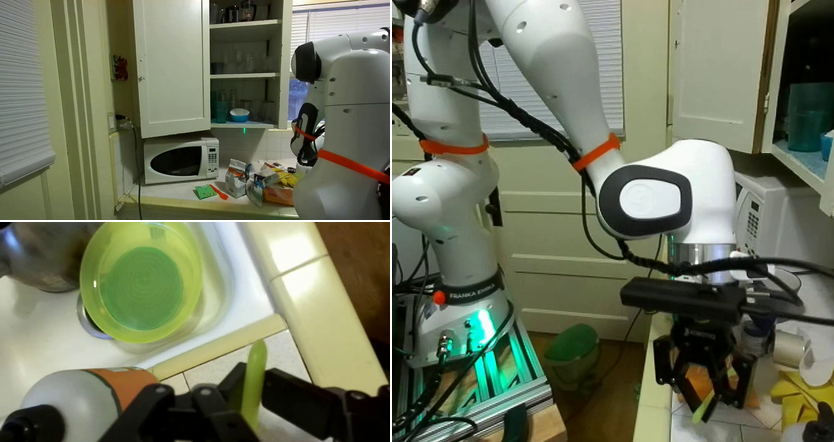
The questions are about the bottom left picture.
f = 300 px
**Give me the range from the camera to the yellow-green spoon at (255, 383).
(A) 15.5 centimeters
(B) 24.6 centimeters
(C) 9.7 centimeters
(D) 39.0 centimeters**
A

**Which would the camera see as farther away: point (167, 252) or point (166, 381)?
(A) point (166, 381)
(B) point (167, 252)**
B

**Tell me which of point (296, 253) and the kettle at (57, 248) sits nearer to the lens.
(A) the kettle at (57, 248)
(B) point (296, 253)**
B

**Depth estimate for point (338, 239), please.
(A) 23.2 centimeters
(B) 110.5 centimeters
(C) 50.7 centimeters**
B

**Hey, which is nearer the camera, point (353, 396) or point (287, 354)?
(A) point (353, 396)
(B) point (287, 354)**
A

**Could you tell me how far apart the yellow-green spoon at (255, 383) and the kettle at (57, 248) really are?
(A) 20.4 centimeters
(B) 40.5 centimeters
(C) 10.3 centimeters
(D) 80.2 centimeters**
B

